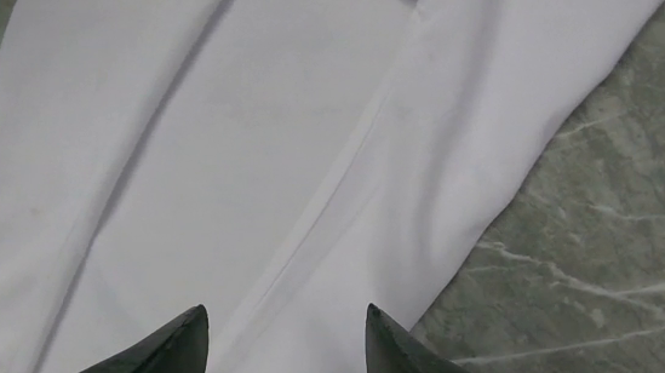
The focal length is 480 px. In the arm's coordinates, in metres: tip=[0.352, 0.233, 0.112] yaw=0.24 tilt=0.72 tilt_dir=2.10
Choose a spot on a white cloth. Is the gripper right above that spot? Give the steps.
White cloth: pixel (282, 149)
Spot straight below the gripper: (339, 259)
Gap right in the picture ≈ -0.029 m
Gap up in the picture ≈ 0.054 m
Picture right, in the arm's axes = (cos(yaw), sin(yaw)) = (cos(0.24), sin(0.24)) = (0.971, 0.238)
Picture up, in the arm's axes = (-sin(yaw), cos(yaw)) = (-0.238, 0.971)
Move = gap right × picture right + gap up × picture up = -0.029 × (0.971, 0.238) + 0.054 × (-0.238, 0.971) = (-0.041, 0.046) m
Target = tip + move = (0.352, 0.233) + (-0.041, 0.046) = (0.311, 0.279) m
Distance to move = √((-0.041)² + 0.046²) = 0.062 m
Lined up (within 0.02 m)? 0.062 ≥ 0.02, so no
